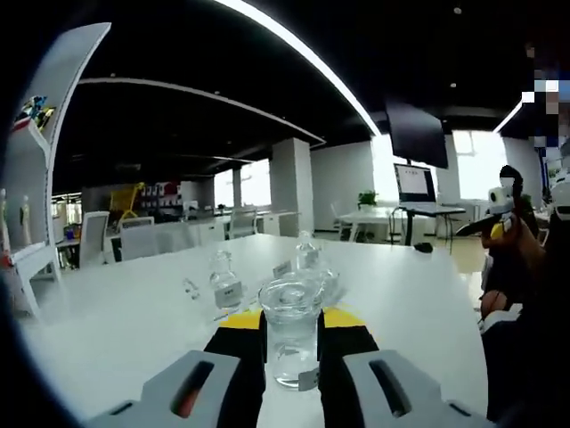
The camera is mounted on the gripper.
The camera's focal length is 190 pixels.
Operator: how far apart the spot at pixel (323, 241) and the spot at pixel (389, 119)
(Unit: centimeters)
Robot: 75.2 centimeters.
Operator: What is the depth value of the spot at pixel (149, 264)? (Unit: centimeters)
Robot: 64.7 centimeters.
Operator: Could you estimate how far the spot at pixel (429, 130) is from the camera? (Unit: centimeters)
Robot: 86.0 centimeters.
